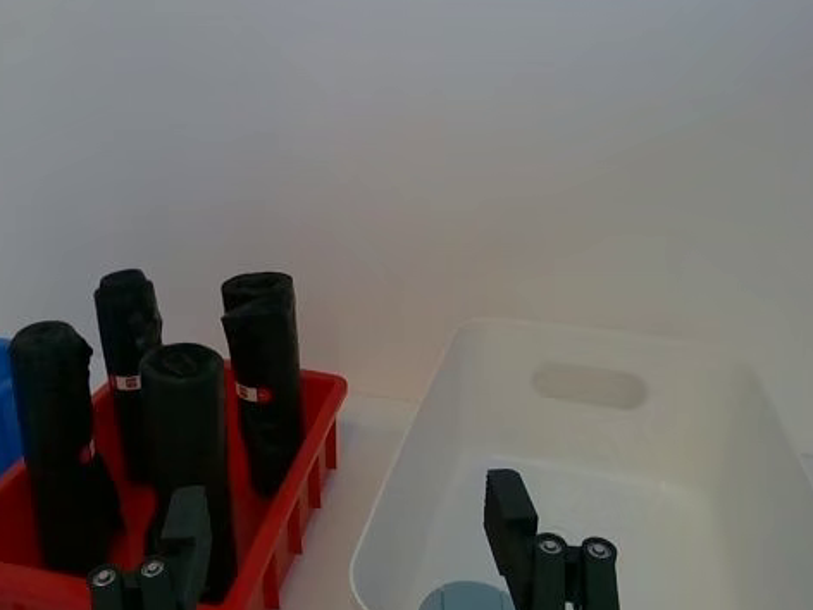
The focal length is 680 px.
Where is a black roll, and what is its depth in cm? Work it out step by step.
Position in the image: (76, 504)
Edge pixels: (25, 455), (91, 443)
Span in the image = sqrt((91 - 25)**2 + (455 - 443)**2) = 67 px
Actual span ~ 3.6 cm
Depth = focal length * actual span / span in the image = 680 * 3.6 / 67 = 36.5 cm
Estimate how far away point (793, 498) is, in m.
0.336
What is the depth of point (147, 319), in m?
0.456
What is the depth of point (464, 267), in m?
0.557
